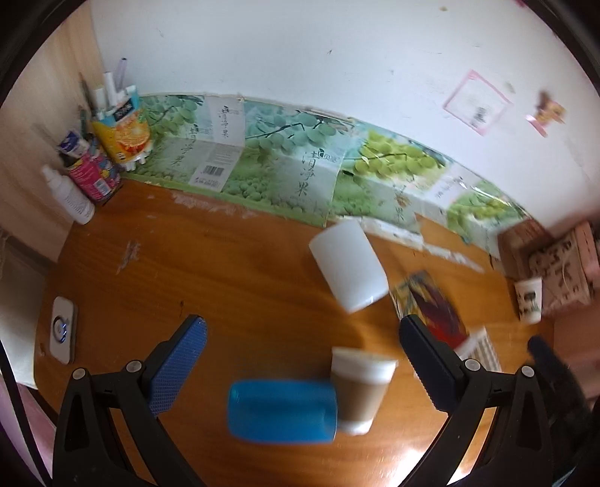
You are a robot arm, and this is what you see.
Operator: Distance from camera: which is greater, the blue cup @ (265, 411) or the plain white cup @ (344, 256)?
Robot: plain white cup
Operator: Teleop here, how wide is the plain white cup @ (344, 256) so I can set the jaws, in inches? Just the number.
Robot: 2.4
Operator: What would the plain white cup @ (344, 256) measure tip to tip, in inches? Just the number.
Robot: 3.7
